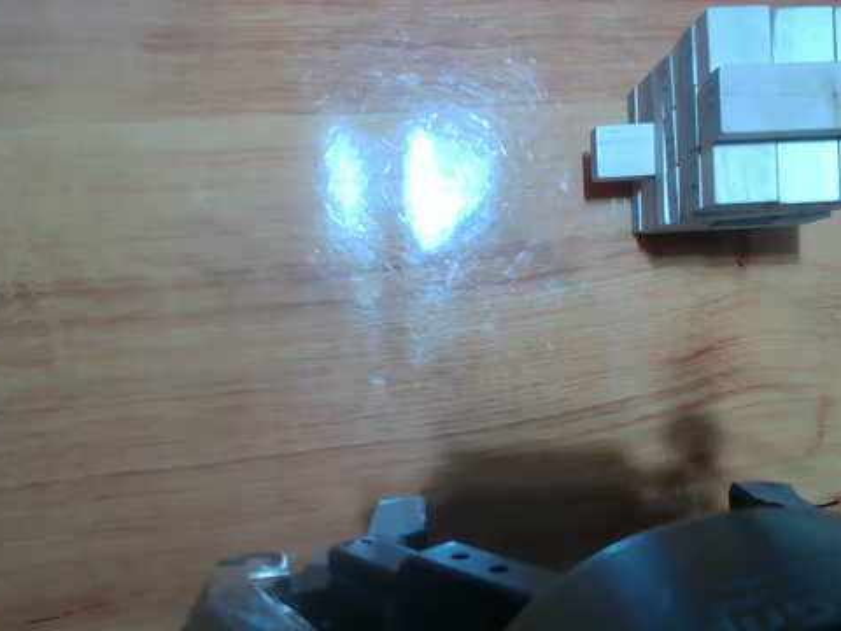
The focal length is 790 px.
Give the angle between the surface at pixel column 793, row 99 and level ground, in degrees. 1 deg
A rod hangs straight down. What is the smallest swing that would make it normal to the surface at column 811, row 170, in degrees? 3 deg
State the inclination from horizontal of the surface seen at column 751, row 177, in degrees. 3 deg
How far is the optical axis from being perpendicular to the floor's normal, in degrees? 89 deg
